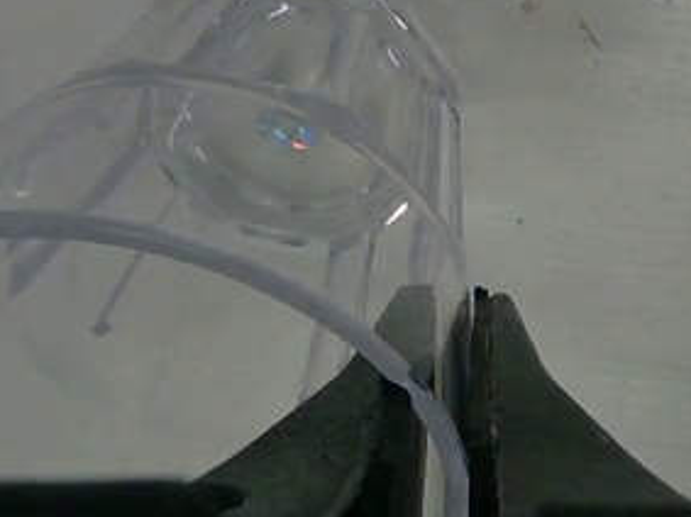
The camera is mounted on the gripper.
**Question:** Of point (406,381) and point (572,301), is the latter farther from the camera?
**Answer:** yep

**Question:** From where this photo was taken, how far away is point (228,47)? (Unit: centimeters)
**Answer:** 18.2

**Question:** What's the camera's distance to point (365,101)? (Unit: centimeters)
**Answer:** 18.3

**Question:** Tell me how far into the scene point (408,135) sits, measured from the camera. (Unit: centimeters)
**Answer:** 18.6

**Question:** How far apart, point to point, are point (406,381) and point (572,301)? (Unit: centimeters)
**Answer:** 10.9

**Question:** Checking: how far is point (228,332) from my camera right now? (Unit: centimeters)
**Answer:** 23.2

